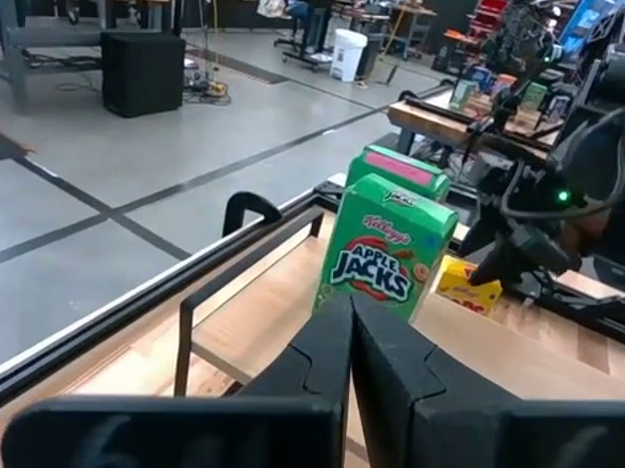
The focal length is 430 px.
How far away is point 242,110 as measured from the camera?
428.6 centimetres

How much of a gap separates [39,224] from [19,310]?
24.76 inches

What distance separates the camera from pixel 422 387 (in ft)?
0.20

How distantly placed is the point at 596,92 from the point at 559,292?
40.6 cm

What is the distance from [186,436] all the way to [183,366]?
31.9cm

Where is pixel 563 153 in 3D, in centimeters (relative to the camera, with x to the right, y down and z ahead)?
(24.2, -7.8, 41.1)

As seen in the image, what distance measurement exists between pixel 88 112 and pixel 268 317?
3.76 meters

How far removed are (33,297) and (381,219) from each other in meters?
1.85

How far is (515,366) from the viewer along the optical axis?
0.35 meters

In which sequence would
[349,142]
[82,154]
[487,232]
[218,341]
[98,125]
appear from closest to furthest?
[218,341] → [487,232] → [82,154] → [98,125] → [349,142]

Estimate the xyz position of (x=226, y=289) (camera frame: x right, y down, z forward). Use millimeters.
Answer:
(-74, 48, 368)

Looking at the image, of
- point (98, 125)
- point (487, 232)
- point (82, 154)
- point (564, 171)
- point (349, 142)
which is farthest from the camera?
point (349, 142)

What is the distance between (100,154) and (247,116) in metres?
1.65

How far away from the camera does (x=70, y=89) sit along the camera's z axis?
3.82m

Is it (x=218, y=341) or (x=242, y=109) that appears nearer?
(x=218, y=341)

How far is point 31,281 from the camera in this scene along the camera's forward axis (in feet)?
5.83

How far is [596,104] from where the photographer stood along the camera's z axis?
0.41 m

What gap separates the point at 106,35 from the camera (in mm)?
3311

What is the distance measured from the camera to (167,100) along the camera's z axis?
3.80 m

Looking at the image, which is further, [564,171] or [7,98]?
[7,98]

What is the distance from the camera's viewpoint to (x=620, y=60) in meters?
0.40

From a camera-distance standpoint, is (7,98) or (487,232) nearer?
(487,232)

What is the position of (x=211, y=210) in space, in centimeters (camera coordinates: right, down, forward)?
(-60.9, -14.4, 260.3)
